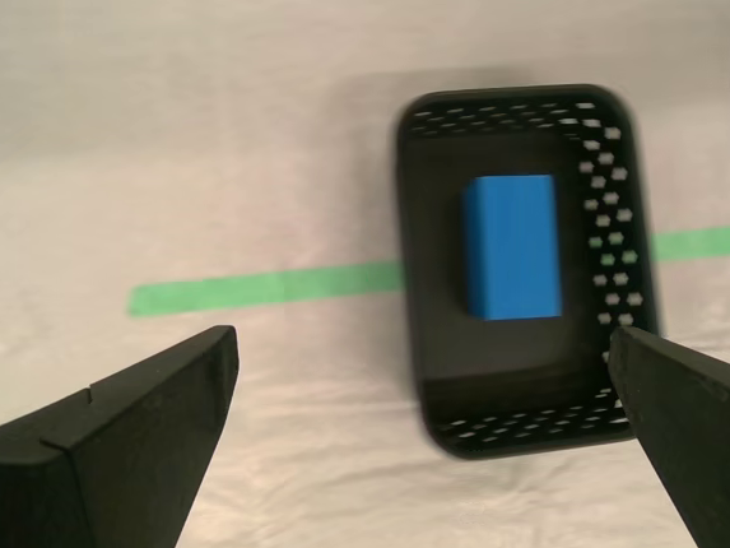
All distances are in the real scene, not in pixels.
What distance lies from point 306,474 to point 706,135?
347mm

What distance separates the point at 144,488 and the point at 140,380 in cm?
1.6

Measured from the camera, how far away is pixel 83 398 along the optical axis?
7.2 centimetres

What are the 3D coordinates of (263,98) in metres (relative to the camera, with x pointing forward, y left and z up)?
(0.314, 0.064, 0.111)

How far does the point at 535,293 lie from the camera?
0.28 metres

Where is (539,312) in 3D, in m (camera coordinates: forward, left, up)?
(0.275, -0.097, -0.022)

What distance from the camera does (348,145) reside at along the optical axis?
1.038 ft

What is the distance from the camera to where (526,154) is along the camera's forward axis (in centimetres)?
32.3

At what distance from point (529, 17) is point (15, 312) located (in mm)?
375

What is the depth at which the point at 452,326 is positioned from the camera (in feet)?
1.03

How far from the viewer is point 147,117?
1.017ft

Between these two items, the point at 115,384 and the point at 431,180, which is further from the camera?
the point at 431,180

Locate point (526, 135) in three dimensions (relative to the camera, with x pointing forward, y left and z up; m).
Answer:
(0.323, -0.106, 0.091)

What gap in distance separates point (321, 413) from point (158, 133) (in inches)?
7.90

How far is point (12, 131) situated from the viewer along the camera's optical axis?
0.30m

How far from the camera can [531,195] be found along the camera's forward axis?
0.28 meters

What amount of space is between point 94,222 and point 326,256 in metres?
0.14

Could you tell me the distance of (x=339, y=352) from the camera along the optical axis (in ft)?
1.02

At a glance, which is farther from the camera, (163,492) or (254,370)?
(254,370)

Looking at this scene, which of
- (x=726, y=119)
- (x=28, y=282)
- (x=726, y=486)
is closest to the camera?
(x=726, y=486)

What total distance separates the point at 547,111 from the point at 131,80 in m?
0.26

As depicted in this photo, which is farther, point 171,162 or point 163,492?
point 171,162

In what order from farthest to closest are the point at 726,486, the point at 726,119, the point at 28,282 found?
the point at 726,119 > the point at 28,282 > the point at 726,486
